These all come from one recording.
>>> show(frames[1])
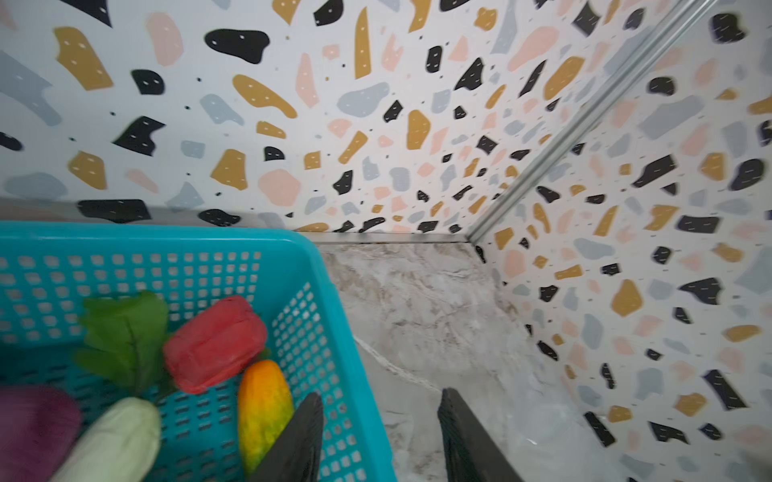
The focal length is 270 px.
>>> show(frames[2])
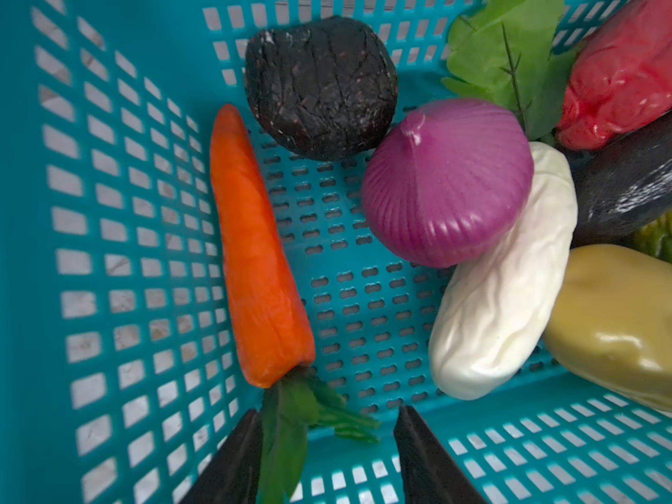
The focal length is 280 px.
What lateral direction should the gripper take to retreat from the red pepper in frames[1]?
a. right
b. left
a
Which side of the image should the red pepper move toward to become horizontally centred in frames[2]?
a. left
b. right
a
